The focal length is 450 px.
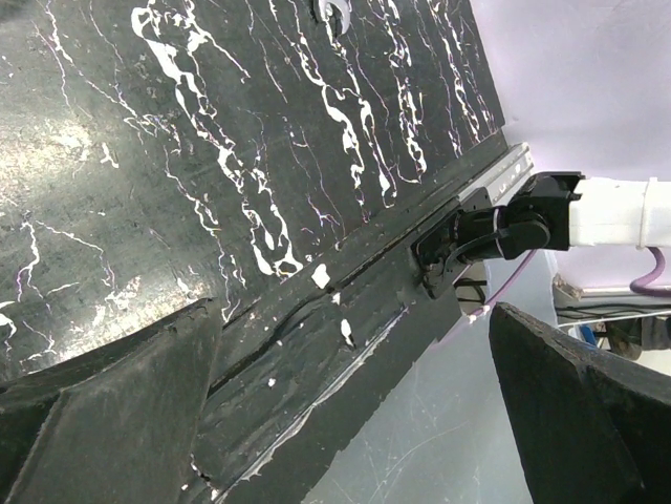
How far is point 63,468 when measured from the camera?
0.239 ft

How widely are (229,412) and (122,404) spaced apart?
254 mm

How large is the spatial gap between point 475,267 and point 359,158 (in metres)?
0.241

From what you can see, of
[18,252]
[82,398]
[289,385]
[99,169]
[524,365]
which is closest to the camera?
[82,398]

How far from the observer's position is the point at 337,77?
44.0 cm

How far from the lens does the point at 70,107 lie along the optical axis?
27.3 centimetres

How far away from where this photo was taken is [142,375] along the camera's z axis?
9.8 cm

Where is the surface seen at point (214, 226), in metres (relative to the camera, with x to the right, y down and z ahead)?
(-0.086, -0.018, 0.331)

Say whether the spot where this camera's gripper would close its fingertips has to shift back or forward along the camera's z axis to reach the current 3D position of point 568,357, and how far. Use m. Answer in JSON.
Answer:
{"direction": "back", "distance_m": 0.057}

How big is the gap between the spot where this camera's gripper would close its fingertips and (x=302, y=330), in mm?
240

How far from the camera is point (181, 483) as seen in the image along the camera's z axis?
121 mm

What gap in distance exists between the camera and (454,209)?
56.2 cm

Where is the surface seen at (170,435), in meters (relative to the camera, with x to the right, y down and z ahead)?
(-0.040, 0.045, 0.112)

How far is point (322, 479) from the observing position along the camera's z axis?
374 mm

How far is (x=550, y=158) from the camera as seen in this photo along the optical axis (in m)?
0.724

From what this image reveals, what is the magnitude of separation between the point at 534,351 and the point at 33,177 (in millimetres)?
269

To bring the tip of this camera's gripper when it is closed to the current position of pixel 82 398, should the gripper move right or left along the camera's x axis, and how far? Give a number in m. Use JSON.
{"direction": "left", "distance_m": 0.049}

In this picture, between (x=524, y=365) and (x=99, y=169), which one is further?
(x=99, y=169)

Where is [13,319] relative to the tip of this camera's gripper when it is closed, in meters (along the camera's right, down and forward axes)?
(-0.174, 0.016, 0.094)

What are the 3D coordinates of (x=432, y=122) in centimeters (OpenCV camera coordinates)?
(12.0, -16.0, 55.4)

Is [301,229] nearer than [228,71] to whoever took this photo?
No

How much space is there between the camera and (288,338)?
372mm

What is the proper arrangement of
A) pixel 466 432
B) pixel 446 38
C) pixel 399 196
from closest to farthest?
1. pixel 399 196
2. pixel 466 432
3. pixel 446 38

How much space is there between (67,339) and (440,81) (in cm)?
50.9

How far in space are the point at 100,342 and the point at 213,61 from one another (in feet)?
0.702

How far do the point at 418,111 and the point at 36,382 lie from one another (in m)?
0.514

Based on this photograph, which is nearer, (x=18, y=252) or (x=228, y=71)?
(x=18, y=252)
